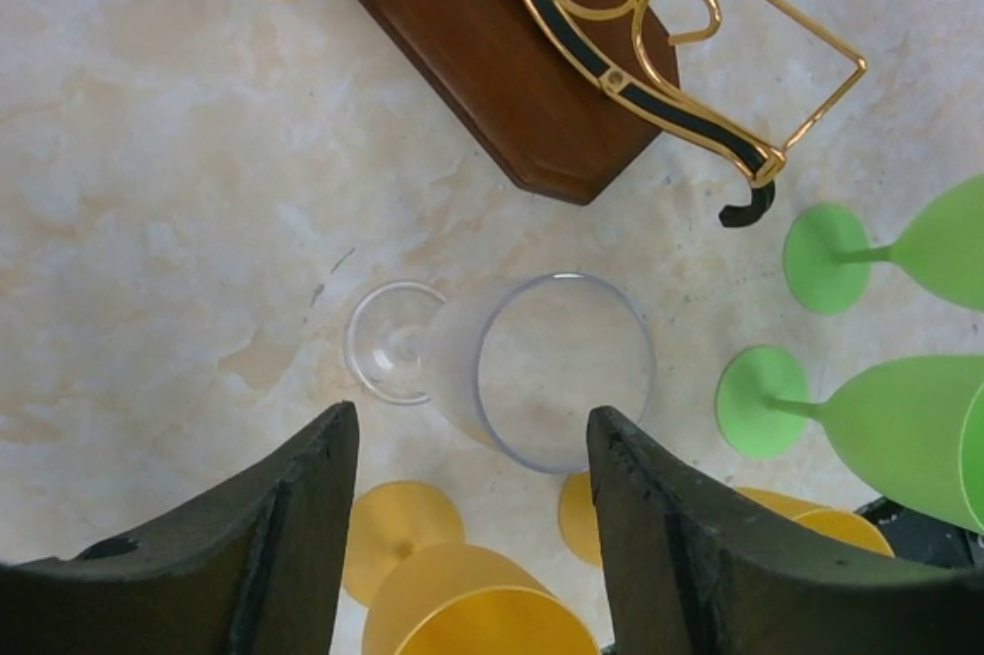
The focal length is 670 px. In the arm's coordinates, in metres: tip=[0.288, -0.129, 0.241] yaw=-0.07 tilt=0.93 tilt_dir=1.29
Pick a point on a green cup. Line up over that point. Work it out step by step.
Green cup: at (919, 423)
Where the gripper would land: (369, 385)
Error right in the image ≈ 0.232 m
Error up in the image ≈ -0.016 m
Image right, in the arm's axes = (cos(yaw), sin(yaw)) = (cos(-0.07), sin(-0.07)) = (0.998, -0.070)
Image up, in the arm's axes = (-sin(yaw), cos(yaw)) = (0.070, 0.998)
Move = error right × image right + error up × image up = 0.232 × (0.998, -0.070) + (-0.016) × (0.070, 0.998) = (0.230, -0.032) m
Target = tip + move = (0.288, -0.129) + (0.230, -0.032) = (0.518, -0.161) m
Length of the move = √(0.230² + (-0.032)²) = 0.232 m
Lined up before the move (within 0.02 m)? 0.232 ≥ 0.02, so no
